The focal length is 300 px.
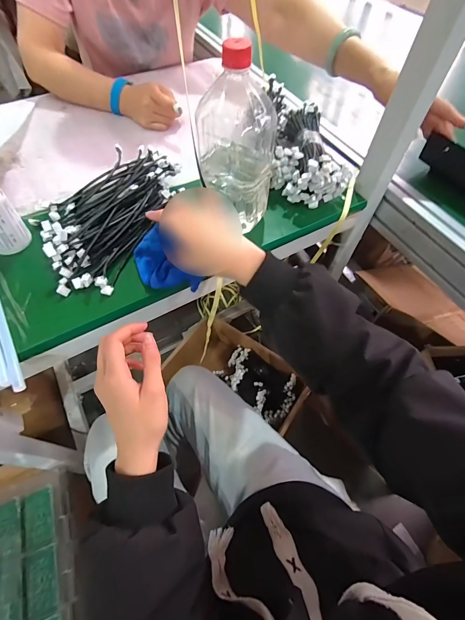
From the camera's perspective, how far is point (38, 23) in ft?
1.91

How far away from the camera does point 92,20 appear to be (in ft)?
2.04

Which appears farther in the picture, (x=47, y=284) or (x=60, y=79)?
(x=60, y=79)

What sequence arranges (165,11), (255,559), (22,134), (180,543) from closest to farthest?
1. (180,543)
2. (255,559)
3. (22,134)
4. (165,11)

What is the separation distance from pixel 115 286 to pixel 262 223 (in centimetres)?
24.3

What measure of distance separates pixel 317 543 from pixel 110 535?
0.896 feet

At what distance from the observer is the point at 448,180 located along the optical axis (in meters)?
0.52

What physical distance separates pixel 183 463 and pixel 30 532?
0.38m

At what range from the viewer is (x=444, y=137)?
0.48 m

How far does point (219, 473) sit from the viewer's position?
0.51 m

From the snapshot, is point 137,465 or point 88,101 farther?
point 88,101

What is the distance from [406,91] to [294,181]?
0.17 metres

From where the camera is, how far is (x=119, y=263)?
0.43 m

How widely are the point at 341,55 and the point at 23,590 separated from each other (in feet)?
3.81

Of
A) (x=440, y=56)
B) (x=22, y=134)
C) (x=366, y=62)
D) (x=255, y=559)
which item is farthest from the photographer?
(x=22, y=134)

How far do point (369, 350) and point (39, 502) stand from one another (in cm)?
79.0

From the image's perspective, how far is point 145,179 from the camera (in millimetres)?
477

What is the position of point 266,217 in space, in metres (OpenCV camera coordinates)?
(0.054, -0.149, 0.490)

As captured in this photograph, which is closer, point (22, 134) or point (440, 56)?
point (440, 56)

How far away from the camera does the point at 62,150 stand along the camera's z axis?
0.55 meters

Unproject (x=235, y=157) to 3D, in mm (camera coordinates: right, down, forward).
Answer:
(4, -228, 454)

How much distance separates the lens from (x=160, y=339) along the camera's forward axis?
1226mm

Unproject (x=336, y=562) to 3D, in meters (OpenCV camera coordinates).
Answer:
(0.125, 0.303, 0.366)
